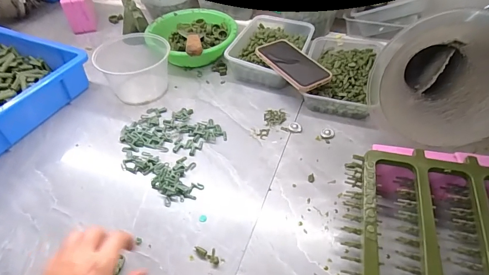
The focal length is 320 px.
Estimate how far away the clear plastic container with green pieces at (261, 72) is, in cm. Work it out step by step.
Endpoints: (228, 68), (313, 26)
Physical size: about 20.9 cm
Apparent size = sqrt((313 - 228)^2 + (68 - 26)^2) = 95 px
Depth = focal length * physical size / apparent size = 320 * 20.9 / 95 = 70.4 cm
